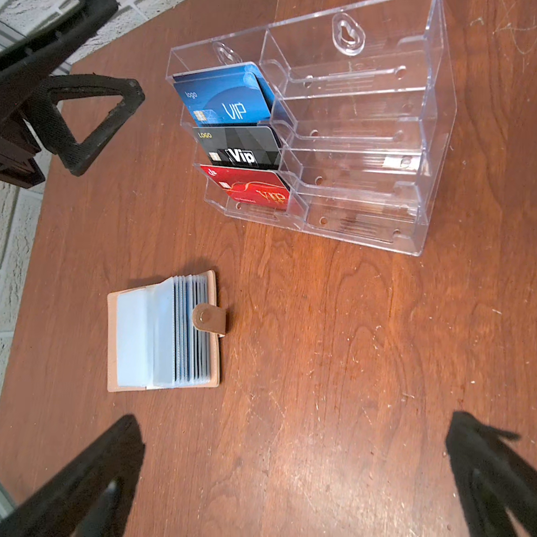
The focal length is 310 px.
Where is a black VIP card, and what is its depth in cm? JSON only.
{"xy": [236, 146], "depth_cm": 24.5}
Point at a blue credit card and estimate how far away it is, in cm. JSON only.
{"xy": [221, 94], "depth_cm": 22.2}
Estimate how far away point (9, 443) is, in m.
0.524
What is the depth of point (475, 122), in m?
0.210
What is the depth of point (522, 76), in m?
0.199
